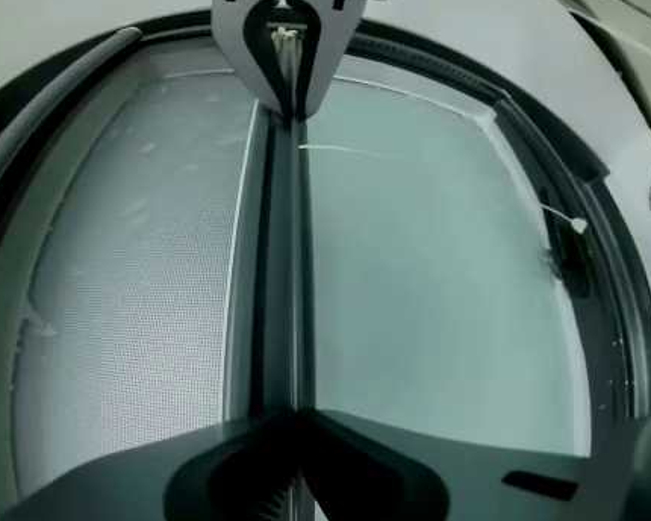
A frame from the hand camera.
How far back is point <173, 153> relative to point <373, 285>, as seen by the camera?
My estimate is 1.3 inches.
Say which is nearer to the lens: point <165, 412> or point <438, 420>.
Point <165, 412>.
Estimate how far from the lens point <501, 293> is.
Somewhere near 9.4 inches.
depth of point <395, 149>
Around 12.4 inches.
